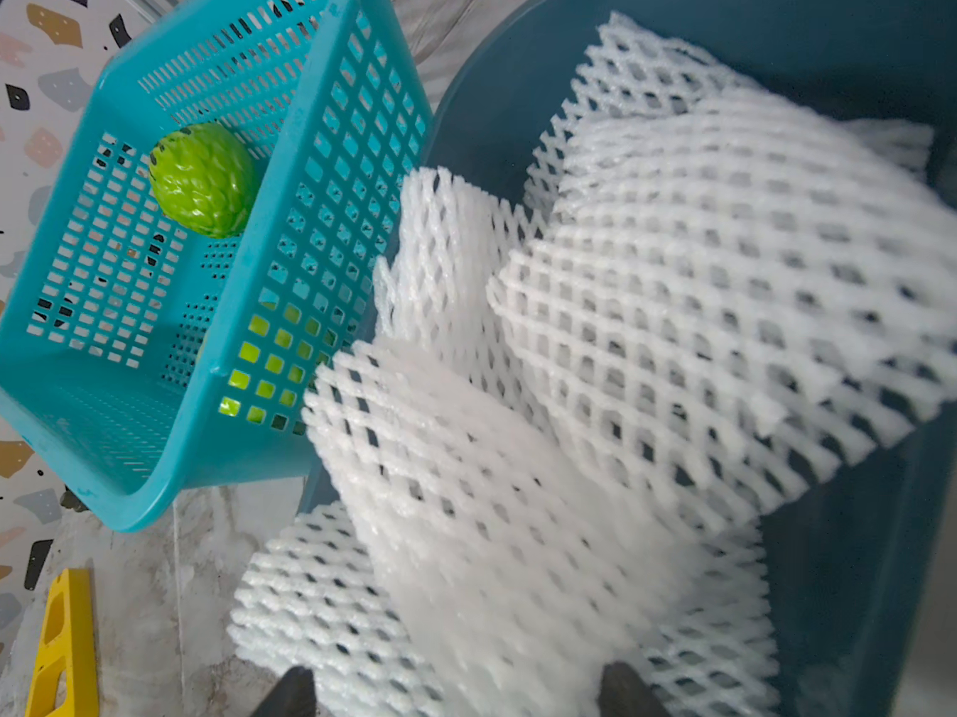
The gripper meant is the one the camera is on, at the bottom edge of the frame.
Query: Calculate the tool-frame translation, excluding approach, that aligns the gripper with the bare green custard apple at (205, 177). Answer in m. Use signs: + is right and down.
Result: -0.182, -0.079
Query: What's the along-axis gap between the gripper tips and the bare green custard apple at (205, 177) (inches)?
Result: 12.2
